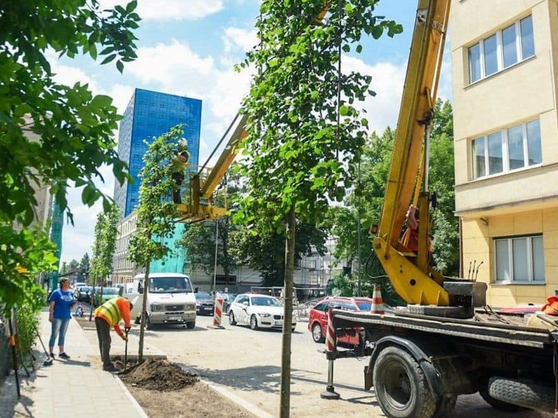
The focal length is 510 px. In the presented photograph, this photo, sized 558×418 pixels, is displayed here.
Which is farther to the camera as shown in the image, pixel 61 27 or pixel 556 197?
pixel 556 197

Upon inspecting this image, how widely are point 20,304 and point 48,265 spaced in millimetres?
1035

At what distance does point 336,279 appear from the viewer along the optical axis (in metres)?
39.2

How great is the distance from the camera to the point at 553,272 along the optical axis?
13.5 metres

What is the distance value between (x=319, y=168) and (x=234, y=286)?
201ft

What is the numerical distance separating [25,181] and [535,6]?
1549 cm

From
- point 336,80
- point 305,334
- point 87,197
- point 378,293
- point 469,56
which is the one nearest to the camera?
point 87,197

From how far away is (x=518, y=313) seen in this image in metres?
8.66

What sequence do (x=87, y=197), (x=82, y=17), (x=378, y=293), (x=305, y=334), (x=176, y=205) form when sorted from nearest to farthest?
1. (x=87, y=197)
2. (x=82, y=17)
3. (x=378, y=293)
4. (x=176, y=205)
5. (x=305, y=334)

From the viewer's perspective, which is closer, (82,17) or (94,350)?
(82,17)

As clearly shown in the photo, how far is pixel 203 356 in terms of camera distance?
13598 mm

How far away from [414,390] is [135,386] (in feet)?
15.9

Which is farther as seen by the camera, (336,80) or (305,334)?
(305,334)

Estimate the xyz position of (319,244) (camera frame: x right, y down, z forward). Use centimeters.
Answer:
(452, 398, 5703)

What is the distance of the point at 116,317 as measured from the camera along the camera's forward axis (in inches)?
417

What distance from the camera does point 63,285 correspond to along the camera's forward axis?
1196 cm

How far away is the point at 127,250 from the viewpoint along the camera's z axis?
12.8 m

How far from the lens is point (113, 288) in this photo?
147ft

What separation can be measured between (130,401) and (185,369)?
398 cm

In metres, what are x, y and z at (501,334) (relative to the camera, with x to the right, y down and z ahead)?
(2.61, 1.47, 5.96)

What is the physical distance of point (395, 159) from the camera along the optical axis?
8.66 meters

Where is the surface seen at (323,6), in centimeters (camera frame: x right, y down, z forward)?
(47, -211, 531)

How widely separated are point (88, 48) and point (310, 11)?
9.93ft
